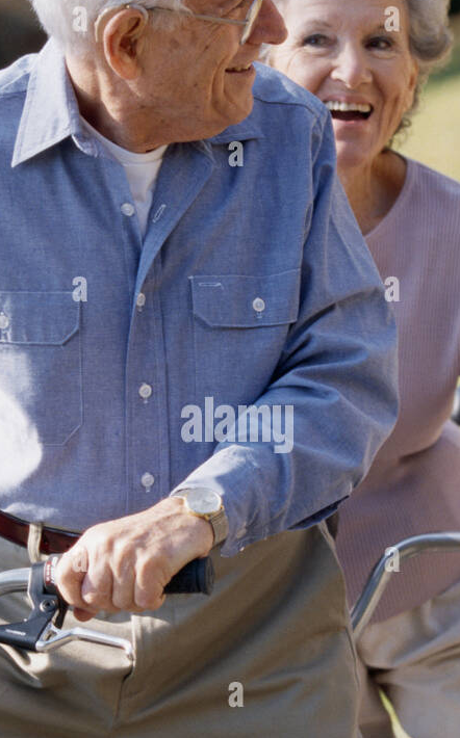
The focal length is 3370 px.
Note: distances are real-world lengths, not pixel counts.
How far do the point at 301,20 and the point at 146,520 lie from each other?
1.93 m

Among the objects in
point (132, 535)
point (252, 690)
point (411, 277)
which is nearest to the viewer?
point (132, 535)

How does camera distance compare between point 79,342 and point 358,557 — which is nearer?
point 79,342

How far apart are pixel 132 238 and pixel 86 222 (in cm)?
7

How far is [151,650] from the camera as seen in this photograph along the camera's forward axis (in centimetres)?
460

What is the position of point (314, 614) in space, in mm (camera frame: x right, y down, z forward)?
(122, 354, 4839)

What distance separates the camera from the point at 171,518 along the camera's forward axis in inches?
163

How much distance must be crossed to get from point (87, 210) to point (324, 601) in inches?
26.8

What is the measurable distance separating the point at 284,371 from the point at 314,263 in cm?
16

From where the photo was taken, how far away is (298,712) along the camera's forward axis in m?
4.78

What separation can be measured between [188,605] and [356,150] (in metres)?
1.38

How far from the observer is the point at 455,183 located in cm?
580

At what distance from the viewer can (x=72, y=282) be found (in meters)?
4.61

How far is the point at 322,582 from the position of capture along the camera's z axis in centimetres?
483

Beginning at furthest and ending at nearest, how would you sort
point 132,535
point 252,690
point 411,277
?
point 411,277 > point 252,690 > point 132,535

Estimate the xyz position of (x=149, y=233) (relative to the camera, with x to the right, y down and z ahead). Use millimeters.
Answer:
(-110, -185, 4590)

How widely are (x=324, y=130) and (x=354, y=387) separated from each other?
0.43 meters

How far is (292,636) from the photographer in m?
4.79

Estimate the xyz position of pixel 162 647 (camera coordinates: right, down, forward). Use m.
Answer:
(-0.09, 0.38, 4.62)

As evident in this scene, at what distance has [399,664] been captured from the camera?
5.92 metres

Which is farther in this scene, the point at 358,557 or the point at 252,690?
the point at 358,557

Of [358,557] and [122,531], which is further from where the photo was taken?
[358,557]

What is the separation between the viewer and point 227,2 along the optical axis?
4.52 metres
